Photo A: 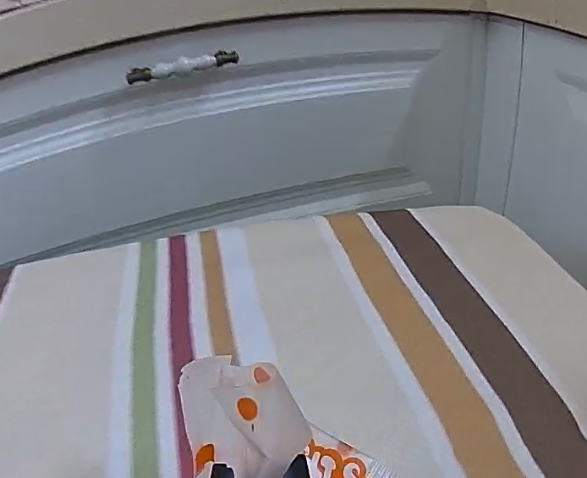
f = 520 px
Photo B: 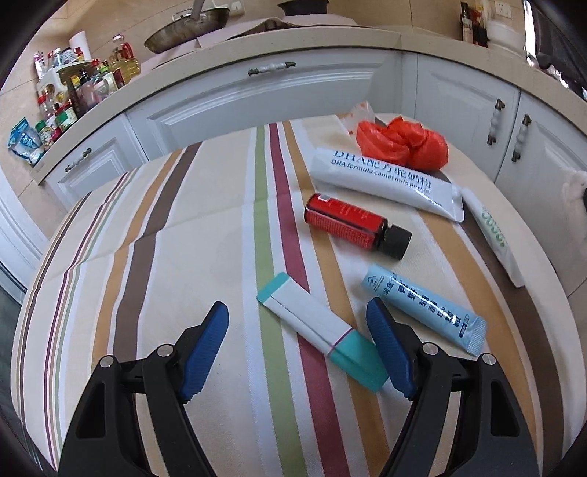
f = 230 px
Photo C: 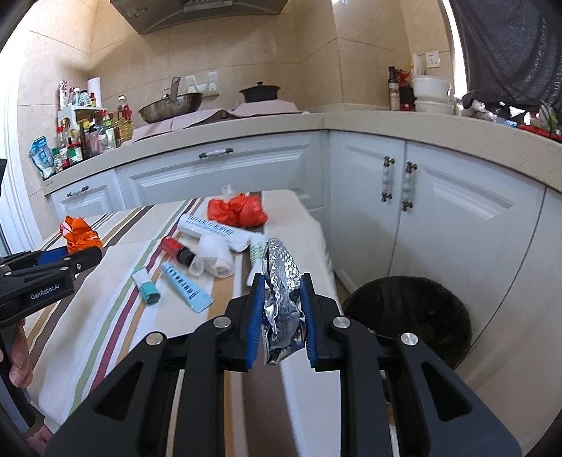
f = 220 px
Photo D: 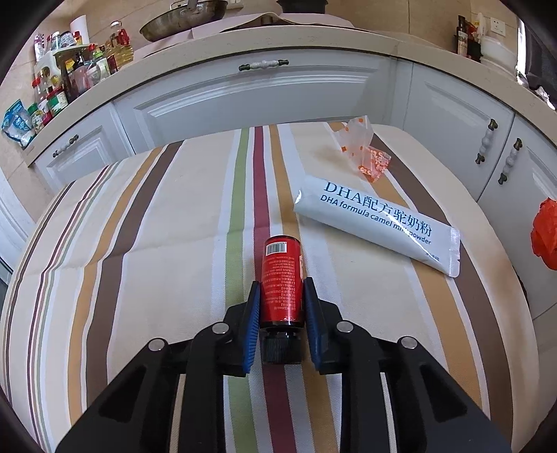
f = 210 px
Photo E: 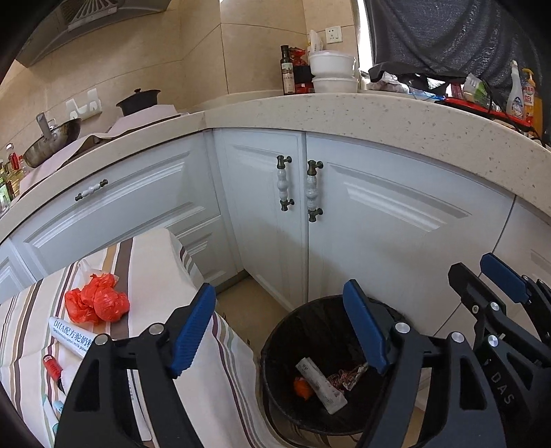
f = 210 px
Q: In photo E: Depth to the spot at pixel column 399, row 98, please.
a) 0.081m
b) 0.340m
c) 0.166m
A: c) 0.166m
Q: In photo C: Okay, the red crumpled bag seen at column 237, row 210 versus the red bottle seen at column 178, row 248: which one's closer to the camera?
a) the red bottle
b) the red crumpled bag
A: a) the red bottle
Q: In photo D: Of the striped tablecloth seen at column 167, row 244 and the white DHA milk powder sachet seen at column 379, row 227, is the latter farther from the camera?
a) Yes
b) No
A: b) No
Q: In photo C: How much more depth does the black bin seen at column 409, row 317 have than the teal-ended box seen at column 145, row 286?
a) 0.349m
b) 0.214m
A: b) 0.214m
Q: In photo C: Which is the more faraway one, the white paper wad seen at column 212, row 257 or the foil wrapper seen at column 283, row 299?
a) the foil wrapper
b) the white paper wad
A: b) the white paper wad
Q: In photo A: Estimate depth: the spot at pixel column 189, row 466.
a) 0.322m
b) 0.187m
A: b) 0.187m
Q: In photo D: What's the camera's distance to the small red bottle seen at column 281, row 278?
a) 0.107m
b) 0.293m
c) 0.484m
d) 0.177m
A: a) 0.107m
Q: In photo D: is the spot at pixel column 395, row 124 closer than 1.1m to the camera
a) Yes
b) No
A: a) Yes
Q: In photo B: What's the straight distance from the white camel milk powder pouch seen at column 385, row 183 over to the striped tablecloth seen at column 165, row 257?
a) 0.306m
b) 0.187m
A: b) 0.187m
